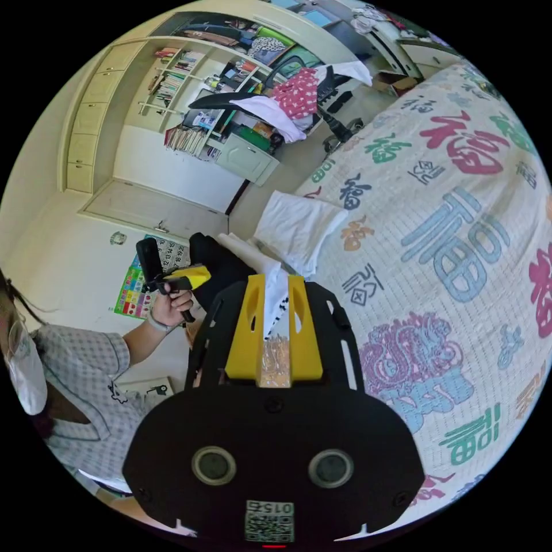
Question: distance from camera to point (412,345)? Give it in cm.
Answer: 13.4 centimeters or so.

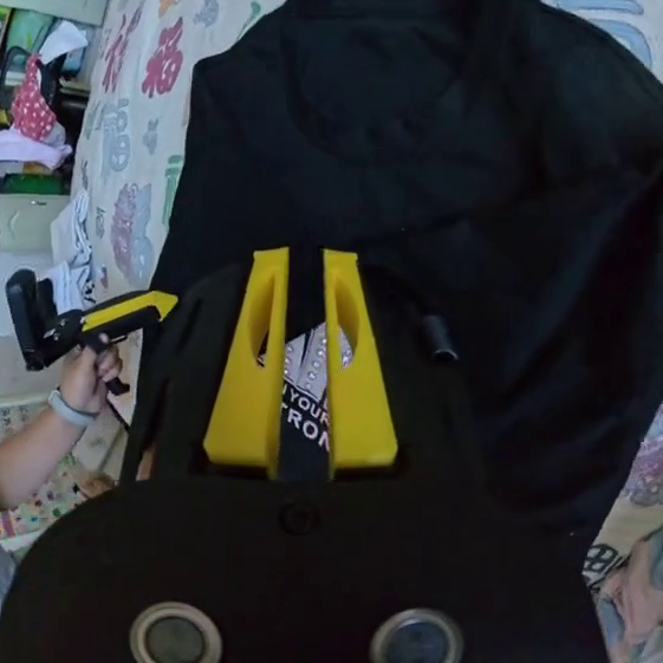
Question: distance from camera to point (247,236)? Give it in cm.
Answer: 26.2 centimeters or so.

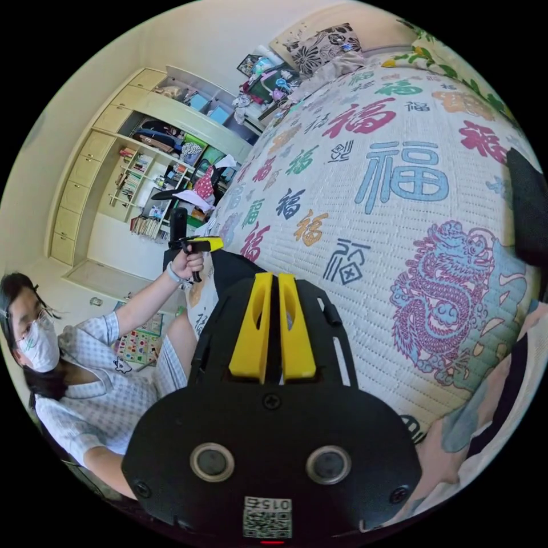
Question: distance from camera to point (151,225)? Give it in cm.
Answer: 181.7 centimeters or so.

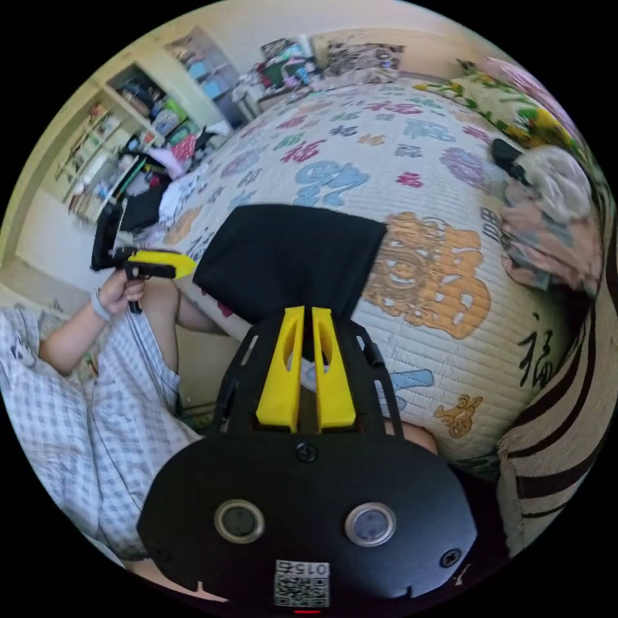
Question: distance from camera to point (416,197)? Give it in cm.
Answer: 21.9 centimeters or so.

